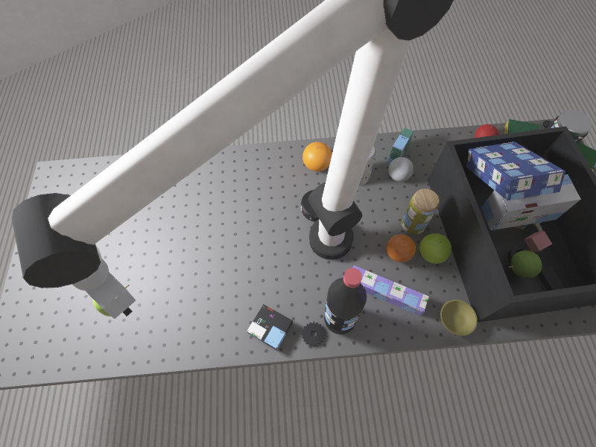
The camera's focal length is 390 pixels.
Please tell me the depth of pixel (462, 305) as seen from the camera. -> approximately 91.2 cm
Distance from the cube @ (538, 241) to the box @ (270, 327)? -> approximately 63.9 cm
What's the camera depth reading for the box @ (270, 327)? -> approximately 88.8 cm
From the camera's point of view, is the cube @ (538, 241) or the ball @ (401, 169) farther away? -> the ball
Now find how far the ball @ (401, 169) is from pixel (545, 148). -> approximately 37.0 cm
